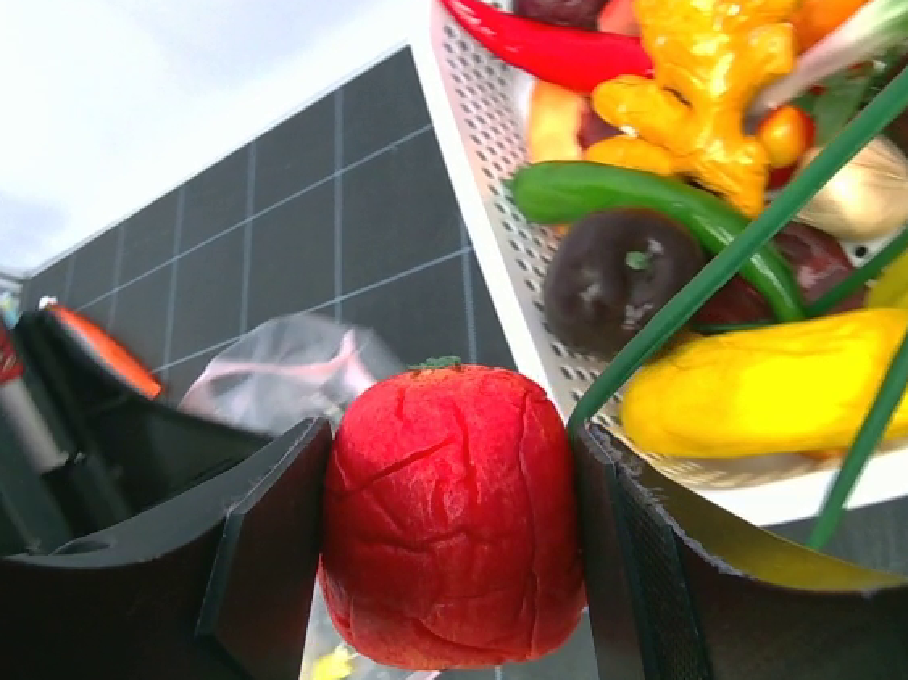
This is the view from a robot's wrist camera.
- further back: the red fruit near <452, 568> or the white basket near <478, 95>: The white basket.
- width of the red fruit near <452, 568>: 4.9 cm.
